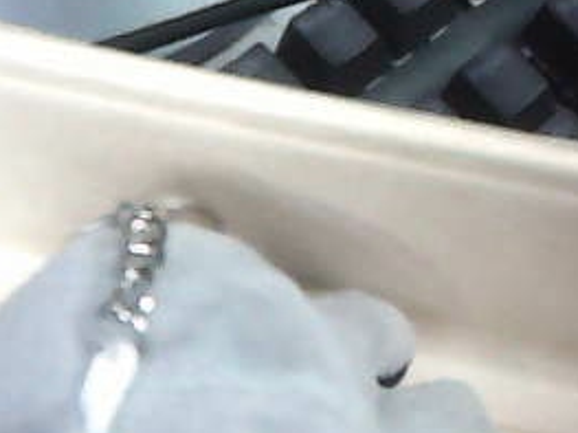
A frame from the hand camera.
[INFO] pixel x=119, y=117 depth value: 14.5 cm.
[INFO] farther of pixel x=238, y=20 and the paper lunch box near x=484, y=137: Pixel x=238, y=20.
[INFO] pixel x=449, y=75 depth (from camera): 19.9 cm.
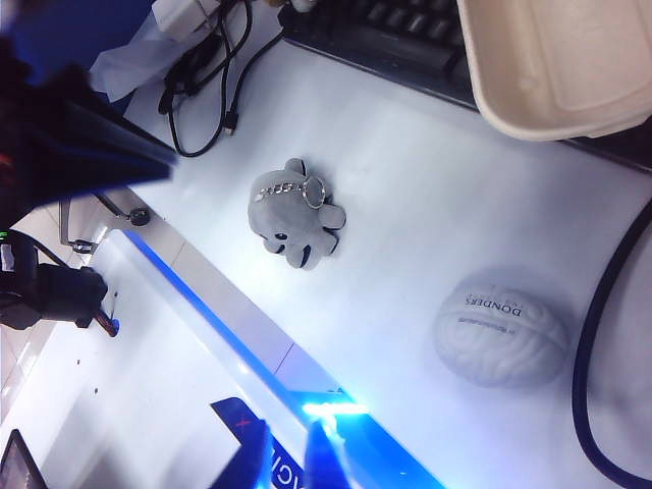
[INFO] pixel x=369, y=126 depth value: 38.2 cm.
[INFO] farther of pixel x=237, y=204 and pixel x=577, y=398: Pixel x=237, y=204.
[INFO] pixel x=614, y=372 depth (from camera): 25.9 cm.
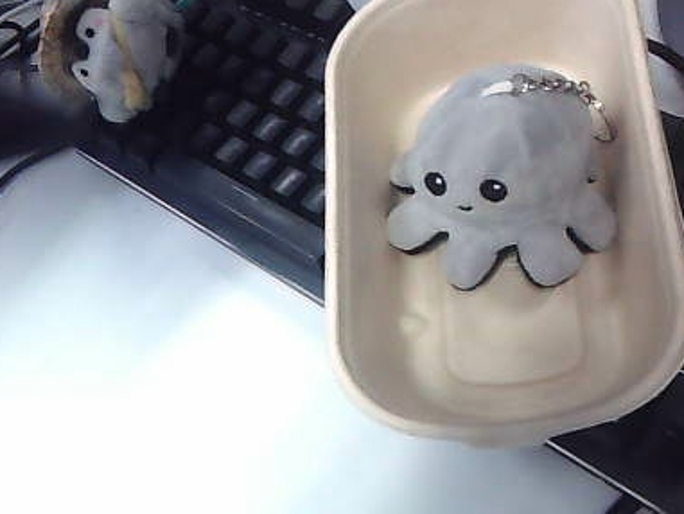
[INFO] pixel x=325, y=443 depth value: 35.0 cm.
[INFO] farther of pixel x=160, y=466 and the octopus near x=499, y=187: Pixel x=160, y=466.
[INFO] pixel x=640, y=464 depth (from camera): 28.4 cm.
